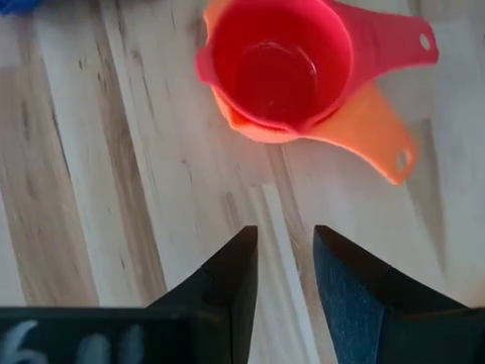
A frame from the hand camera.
A scan reads the image's pixels row by row starting from the bottom. Which does it reach first, the handle @ (364,127) or the red cup @ (292,54)? Answer: the handle
For the shortest reach from an image edge to the handle @ (364,127), should the arm enter from the left or right edge? Answer: right
If a tool sits on the right side of the handle @ (364,127) in the camera's view and pushes it sideways, will the handle @ (364,127) move away from the gripper? Answer: no
